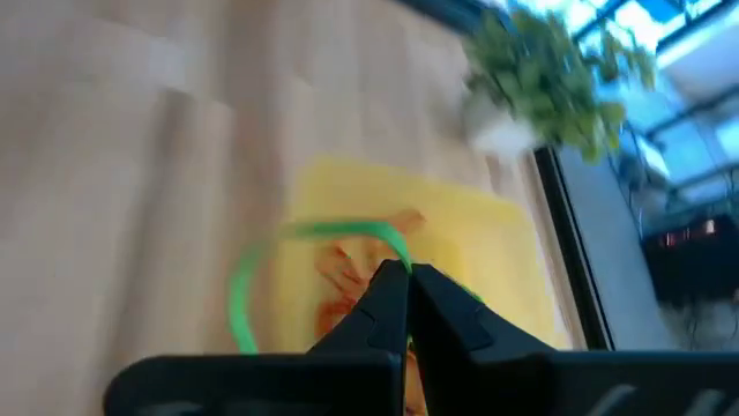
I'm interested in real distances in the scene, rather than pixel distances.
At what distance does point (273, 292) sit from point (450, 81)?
0.323 meters

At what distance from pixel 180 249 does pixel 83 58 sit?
0.437ft

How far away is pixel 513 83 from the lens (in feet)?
1.011

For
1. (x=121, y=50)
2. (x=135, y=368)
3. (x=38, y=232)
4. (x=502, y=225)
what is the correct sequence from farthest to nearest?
(x=502, y=225), (x=121, y=50), (x=38, y=232), (x=135, y=368)

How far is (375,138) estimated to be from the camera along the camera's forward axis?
0.333 metres

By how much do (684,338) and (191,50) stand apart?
2.964 m

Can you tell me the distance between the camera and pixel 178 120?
0.797 feet

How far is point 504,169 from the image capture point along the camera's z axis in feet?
1.382

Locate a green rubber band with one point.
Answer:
[239, 305]

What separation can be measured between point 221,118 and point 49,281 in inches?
5.39

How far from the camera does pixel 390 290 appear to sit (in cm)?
8.3

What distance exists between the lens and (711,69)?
3257mm

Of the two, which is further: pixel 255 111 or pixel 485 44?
pixel 485 44

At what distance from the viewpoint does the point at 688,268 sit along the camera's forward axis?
231.7cm

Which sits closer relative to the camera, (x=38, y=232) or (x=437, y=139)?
(x=38, y=232)

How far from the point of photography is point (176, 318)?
198 millimetres

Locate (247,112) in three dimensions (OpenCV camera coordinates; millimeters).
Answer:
(-93, -71, 273)

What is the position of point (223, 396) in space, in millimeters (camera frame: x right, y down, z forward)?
(-15, 18, 36)
